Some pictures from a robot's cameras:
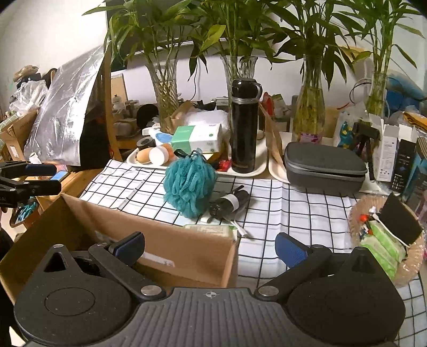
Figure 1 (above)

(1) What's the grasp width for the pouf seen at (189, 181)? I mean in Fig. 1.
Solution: Around 0.101 m
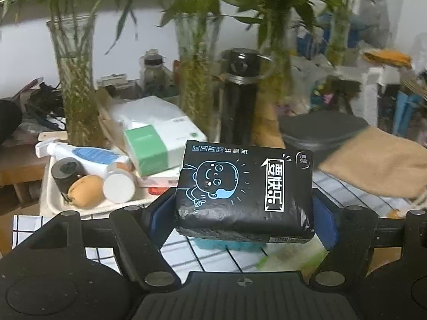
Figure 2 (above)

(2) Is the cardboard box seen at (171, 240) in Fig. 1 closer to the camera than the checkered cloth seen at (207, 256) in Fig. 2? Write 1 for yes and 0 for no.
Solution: 1
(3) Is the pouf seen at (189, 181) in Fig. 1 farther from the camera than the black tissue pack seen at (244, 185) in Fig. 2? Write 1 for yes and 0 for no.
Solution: 1
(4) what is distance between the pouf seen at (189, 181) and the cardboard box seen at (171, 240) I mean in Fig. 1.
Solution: Around 0.188 m
